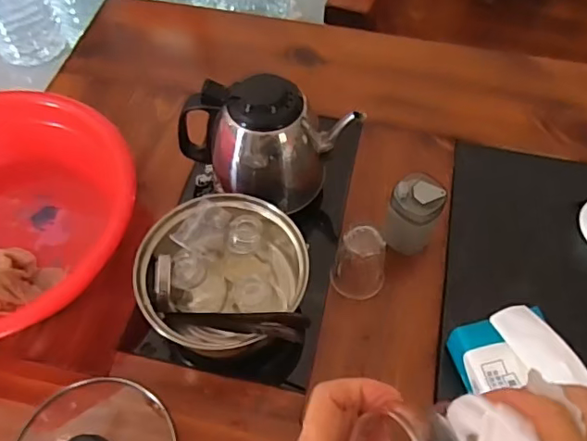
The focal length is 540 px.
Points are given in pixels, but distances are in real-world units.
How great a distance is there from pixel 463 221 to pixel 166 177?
0.375m

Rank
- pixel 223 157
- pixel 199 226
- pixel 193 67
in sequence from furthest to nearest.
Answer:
pixel 193 67 → pixel 223 157 → pixel 199 226

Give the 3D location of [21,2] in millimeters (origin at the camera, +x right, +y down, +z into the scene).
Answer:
(-861, -691, 1706)

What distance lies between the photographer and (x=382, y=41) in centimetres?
79.2

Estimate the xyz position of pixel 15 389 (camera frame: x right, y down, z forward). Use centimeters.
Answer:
(-28.0, 17.0, 54.1)

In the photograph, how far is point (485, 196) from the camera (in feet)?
2.149

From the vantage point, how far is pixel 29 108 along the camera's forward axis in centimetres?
57.0

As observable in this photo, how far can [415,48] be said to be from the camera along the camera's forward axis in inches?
30.68

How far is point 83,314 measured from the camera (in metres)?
0.575

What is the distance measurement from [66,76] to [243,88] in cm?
37.6

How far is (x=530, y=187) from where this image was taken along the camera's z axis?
2.145 feet

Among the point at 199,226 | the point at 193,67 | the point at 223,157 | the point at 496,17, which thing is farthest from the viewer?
the point at 496,17

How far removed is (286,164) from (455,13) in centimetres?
95.6

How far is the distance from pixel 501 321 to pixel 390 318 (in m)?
0.114

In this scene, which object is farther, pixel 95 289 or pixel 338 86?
pixel 338 86

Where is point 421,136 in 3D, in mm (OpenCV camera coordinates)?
(170, -111, 713)

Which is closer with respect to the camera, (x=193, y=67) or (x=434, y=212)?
(x=434, y=212)

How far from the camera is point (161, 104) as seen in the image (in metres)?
0.761

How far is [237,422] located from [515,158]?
18.09 inches

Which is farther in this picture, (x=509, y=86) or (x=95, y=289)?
(x=509, y=86)

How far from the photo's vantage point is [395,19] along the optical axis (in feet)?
4.415

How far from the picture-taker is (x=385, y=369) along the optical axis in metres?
0.539

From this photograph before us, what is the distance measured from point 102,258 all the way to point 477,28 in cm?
118.1
